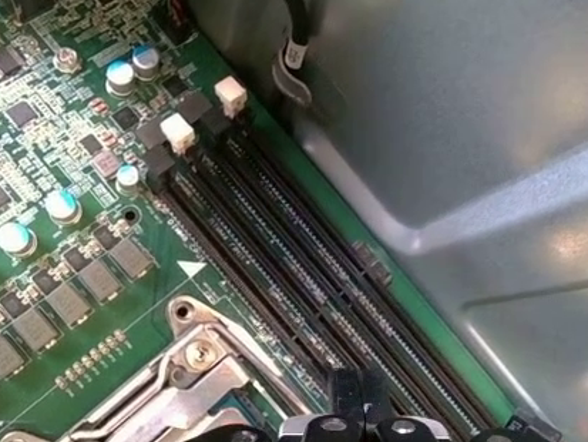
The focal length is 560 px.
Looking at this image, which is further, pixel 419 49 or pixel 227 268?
pixel 227 268

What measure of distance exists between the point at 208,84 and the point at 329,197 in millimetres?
54

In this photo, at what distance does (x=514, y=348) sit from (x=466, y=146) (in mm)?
70

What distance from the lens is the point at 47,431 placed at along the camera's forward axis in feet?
0.490

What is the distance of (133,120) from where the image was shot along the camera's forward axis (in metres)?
0.175

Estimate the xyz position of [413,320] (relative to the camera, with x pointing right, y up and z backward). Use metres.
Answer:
(0.039, -0.033, -0.182)

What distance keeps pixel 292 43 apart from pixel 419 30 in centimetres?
4.3

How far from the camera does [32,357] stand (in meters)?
0.152

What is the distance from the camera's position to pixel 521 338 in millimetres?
160

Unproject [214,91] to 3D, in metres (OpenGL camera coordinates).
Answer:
(-0.026, 0.042, -0.185)

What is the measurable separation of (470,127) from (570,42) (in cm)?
3.5

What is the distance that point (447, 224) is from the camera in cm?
15.9

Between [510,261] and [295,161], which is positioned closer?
[510,261]

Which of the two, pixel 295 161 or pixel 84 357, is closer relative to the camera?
pixel 84 357

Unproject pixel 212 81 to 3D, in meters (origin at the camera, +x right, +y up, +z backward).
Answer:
(-0.027, 0.046, -0.186)

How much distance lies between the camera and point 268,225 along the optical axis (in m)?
0.176

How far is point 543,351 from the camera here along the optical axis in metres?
0.156

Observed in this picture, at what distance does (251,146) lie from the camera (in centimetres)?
17.9

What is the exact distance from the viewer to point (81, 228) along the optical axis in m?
0.164

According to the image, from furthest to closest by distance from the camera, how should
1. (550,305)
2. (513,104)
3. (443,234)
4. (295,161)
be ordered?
1. (295,161)
2. (443,234)
3. (550,305)
4. (513,104)

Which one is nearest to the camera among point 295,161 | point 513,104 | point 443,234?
point 513,104

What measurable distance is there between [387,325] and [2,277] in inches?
4.51
